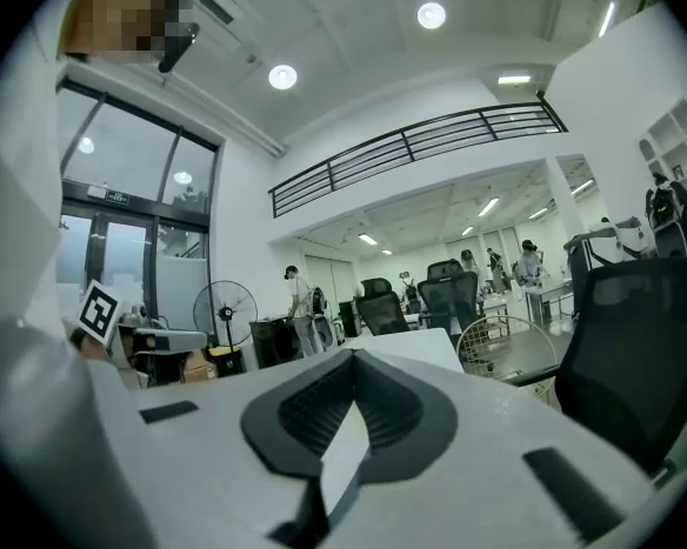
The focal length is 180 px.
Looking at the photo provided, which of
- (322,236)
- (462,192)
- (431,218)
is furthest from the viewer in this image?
(322,236)

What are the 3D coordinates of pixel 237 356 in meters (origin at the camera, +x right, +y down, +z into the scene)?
(-1.522, 1.190, 2.235)

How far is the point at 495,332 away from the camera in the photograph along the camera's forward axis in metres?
2.011

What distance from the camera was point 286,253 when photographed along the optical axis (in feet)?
13.230

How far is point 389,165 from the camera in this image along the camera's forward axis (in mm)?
2670

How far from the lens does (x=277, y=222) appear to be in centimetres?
354.4

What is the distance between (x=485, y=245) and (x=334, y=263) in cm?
524.0

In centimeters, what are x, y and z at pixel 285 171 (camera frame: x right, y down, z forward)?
(-144.1, -248.2, 377.5)

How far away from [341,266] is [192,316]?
4995 millimetres

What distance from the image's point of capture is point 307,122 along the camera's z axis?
3335mm

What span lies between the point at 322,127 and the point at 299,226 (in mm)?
2532

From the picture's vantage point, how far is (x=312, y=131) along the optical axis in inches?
136.81

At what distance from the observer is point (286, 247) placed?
13.369 ft

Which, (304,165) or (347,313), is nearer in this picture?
(304,165)

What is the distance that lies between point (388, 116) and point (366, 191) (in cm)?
182.3

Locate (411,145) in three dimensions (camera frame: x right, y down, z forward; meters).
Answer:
(1.150, -2.220, 2.456)

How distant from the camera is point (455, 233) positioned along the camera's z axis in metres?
4.851

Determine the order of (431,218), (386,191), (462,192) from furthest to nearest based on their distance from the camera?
(431,218)
(462,192)
(386,191)

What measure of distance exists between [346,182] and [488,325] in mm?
3324

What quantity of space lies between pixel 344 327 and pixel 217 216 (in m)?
4.133

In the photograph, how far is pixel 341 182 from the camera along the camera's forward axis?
309.3 cm

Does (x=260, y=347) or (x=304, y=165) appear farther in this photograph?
(x=304, y=165)
